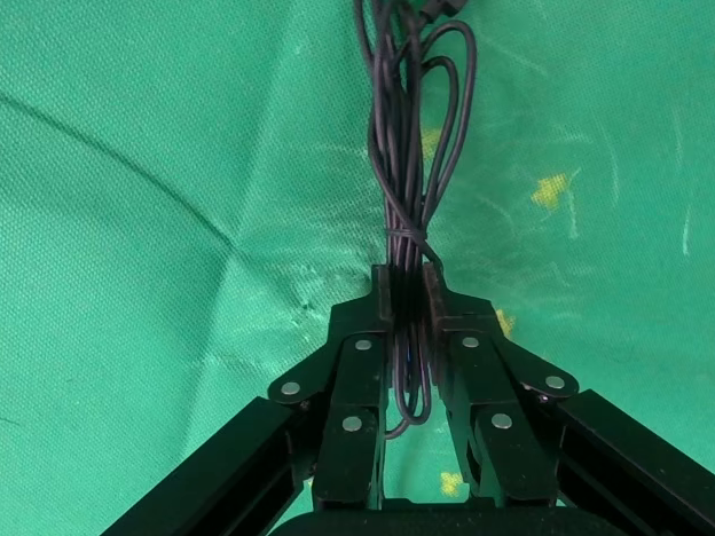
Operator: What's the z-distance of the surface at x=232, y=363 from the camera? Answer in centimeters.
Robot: 19.8 centimeters
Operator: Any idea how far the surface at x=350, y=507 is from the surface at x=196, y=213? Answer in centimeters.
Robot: 13.3 centimeters
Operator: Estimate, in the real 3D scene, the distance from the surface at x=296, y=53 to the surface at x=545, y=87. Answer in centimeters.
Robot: 9.3 centimeters
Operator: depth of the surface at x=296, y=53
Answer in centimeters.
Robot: 17.1 centimeters
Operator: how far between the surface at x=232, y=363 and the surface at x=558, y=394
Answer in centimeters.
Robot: 13.6 centimeters
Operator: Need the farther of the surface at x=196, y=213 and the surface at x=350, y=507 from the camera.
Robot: The surface at x=196, y=213
